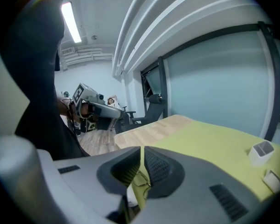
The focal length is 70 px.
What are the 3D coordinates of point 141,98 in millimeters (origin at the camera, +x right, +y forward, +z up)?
(49, 2103, 418)

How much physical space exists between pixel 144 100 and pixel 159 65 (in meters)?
1.121

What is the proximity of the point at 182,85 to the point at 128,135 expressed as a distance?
3.646 ft

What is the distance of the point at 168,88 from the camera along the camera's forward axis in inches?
49.43

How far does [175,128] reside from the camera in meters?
0.521

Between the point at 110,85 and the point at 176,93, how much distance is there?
236.4 cm

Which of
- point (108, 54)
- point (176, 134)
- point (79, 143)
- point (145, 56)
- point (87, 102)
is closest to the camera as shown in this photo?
point (87, 102)

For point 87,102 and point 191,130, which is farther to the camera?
point 191,130

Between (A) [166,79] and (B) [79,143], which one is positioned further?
(B) [79,143]

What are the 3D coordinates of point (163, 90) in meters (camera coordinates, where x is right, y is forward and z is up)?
(0.455, 1.287, 0.430)

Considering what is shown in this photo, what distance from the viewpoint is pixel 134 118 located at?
34.67 inches

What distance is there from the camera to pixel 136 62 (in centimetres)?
152.4

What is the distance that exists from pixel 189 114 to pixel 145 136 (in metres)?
0.941

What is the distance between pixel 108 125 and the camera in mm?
209

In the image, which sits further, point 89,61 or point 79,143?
point 89,61

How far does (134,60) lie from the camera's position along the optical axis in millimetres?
1529

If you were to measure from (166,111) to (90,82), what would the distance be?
2.799m

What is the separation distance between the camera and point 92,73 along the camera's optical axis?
7.034 ft

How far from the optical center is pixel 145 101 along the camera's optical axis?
7.106 ft

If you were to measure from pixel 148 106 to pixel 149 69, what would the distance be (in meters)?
1.073

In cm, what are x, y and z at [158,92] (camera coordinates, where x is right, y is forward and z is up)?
(49.8, 182.7, 55.0)

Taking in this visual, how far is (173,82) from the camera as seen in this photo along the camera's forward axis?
3.749 ft

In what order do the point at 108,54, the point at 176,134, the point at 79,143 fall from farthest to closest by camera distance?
the point at 108,54 → the point at 79,143 → the point at 176,134
